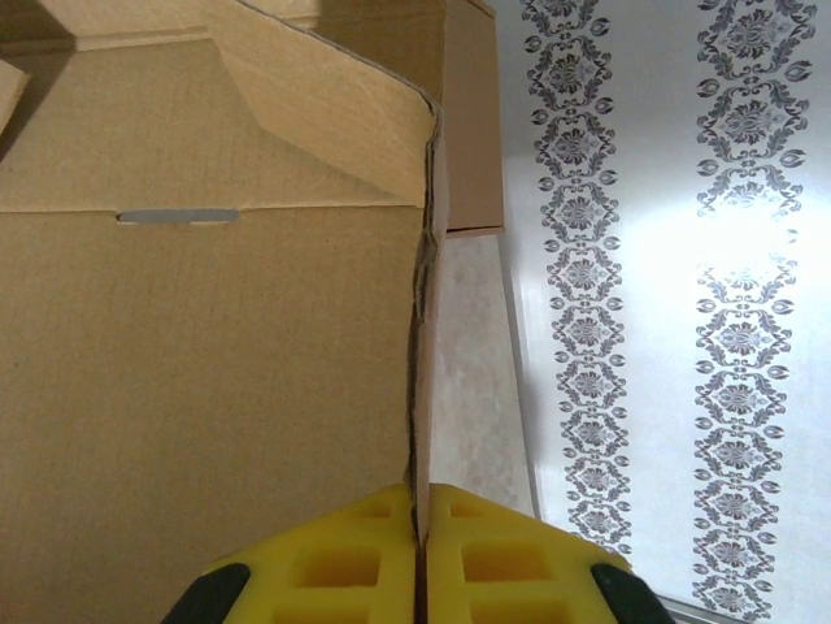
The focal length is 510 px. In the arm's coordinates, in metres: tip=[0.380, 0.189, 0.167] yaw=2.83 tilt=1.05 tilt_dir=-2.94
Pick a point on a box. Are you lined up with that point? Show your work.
Box: at (195, 377)
Going straight down, the gripper lands at: (168, 448)
Offset right in the picture ≈ 0.007 m
Offset up in the picture ≈ 0.019 m
Picture right, in the arm's axes = (cos(yaw), sin(yaw)) = (cos(2.83), sin(2.83)) = (-0.952, 0.307)
Picture up, in the arm's axes = (-sin(yaw), cos(yaw)) = (-0.307, -0.952)
Move = offset right * picture right + offset up * picture up = 0.007 * (-0.952, 0.307) + 0.019 * (-0.307, -0.952) = (-0.012, -0.016) m
Goal = tip + move = (0.380, 0.189) + (-0.012, -0.016) = (0.368, 0.173) m
Length of the move = sqrt((-0.012)^2 + (-0.016)^2) = 0.02000 m
Lined up (within 0.02 m)? 0.02000 >= 0.02, so no
